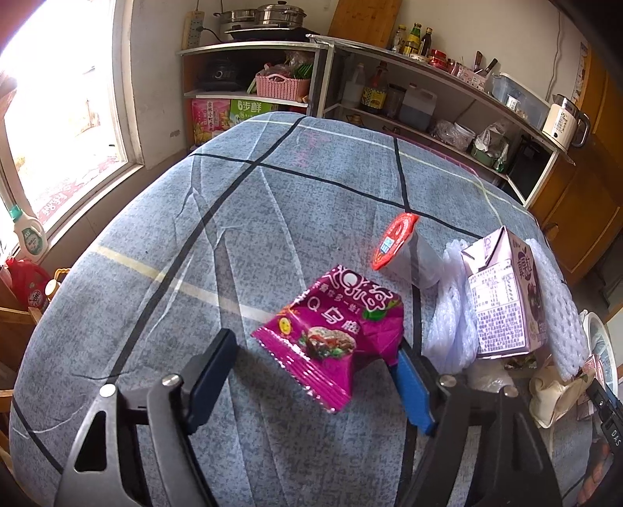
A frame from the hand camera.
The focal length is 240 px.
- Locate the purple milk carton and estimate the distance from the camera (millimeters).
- [502, 296], 94 millimeters
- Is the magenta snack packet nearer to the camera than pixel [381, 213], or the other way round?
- The magenta snack packet
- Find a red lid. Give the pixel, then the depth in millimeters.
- [395, 242], 142 millimeters
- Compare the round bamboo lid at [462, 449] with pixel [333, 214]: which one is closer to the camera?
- Round bamboo lid not visible
